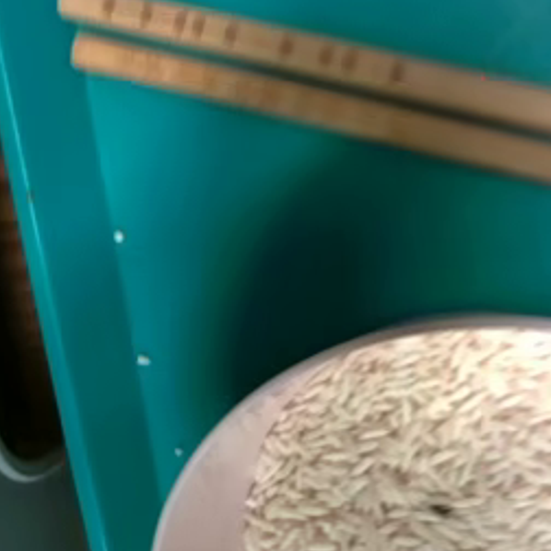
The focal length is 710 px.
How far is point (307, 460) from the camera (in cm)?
15.5
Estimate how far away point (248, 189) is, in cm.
15.4
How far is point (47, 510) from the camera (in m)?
0.175
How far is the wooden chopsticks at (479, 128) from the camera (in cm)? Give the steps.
Actual size ≈ 1.6 cm
Opposite edges: (471, 164), (493, 77)
Size in the image = √((493 - 471)² + (164 - 77)²) = 90 px
Depth = focal length · actual size / size in the image = 710 · 1.6 / 90 = 12.6 cm
